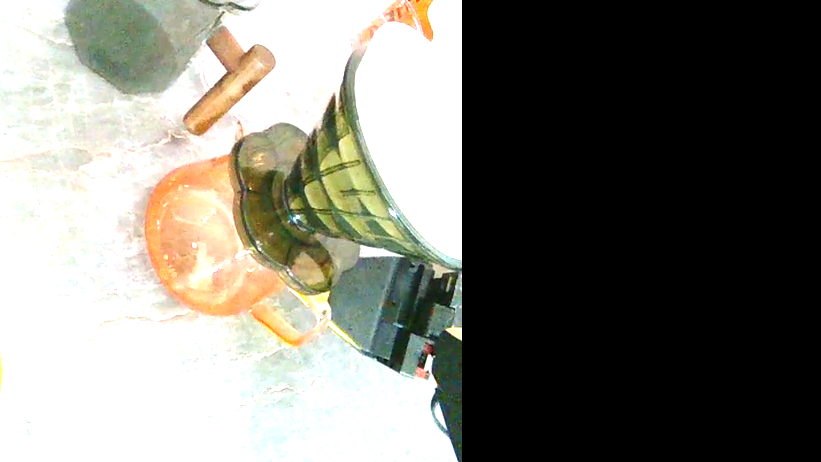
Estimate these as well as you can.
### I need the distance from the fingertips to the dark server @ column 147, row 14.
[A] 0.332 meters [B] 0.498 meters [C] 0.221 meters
[C]

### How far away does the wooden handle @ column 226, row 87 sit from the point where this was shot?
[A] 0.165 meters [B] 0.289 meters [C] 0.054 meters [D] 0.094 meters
[B]

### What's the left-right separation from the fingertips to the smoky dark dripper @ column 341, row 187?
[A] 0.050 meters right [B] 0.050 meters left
[A]

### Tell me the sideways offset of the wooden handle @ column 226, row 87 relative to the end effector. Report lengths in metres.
0.007 meters right

